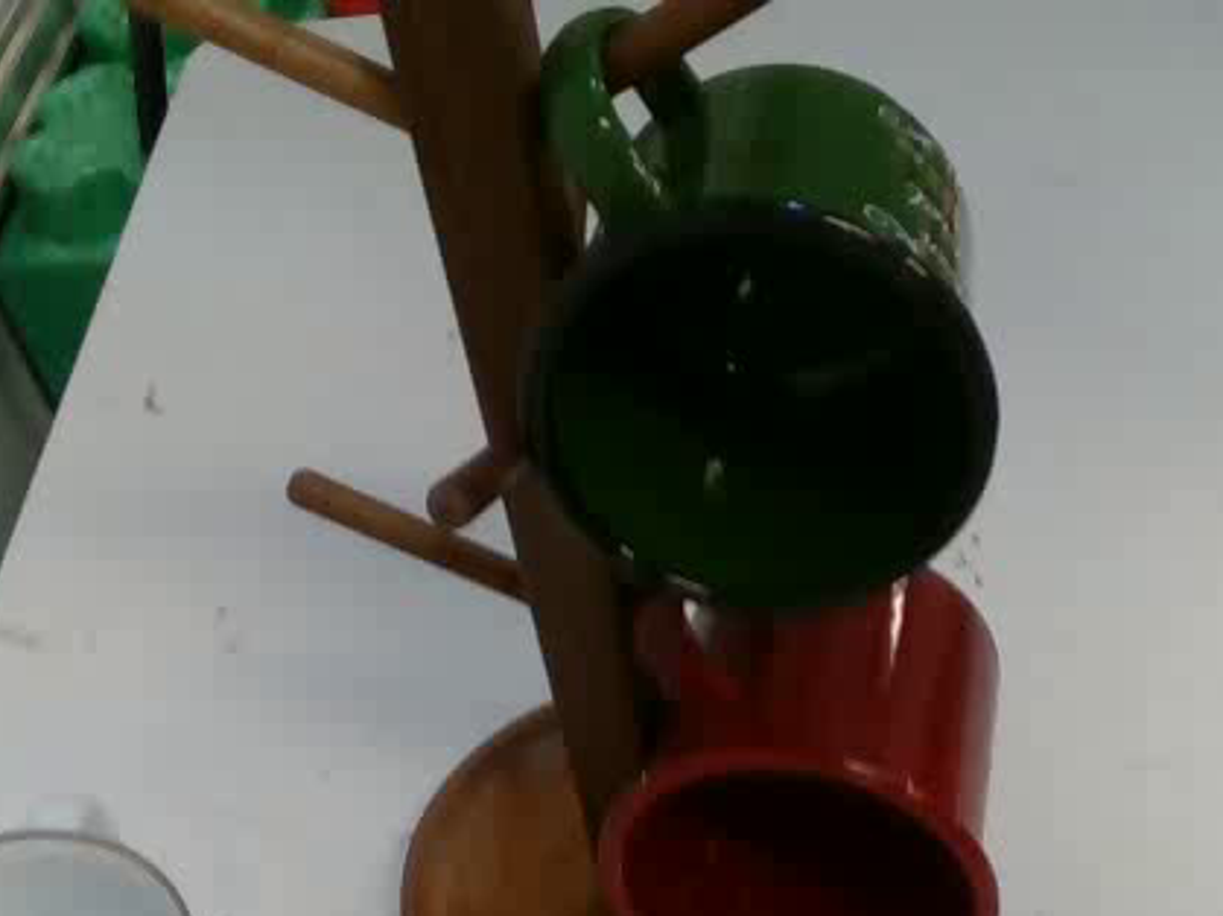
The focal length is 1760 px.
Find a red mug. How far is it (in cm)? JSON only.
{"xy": [795, 844], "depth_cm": 49.8}
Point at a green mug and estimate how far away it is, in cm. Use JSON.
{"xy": [763, 409], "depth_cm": 40.2}
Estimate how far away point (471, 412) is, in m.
0.70
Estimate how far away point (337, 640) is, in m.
0.62
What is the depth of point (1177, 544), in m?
0.62
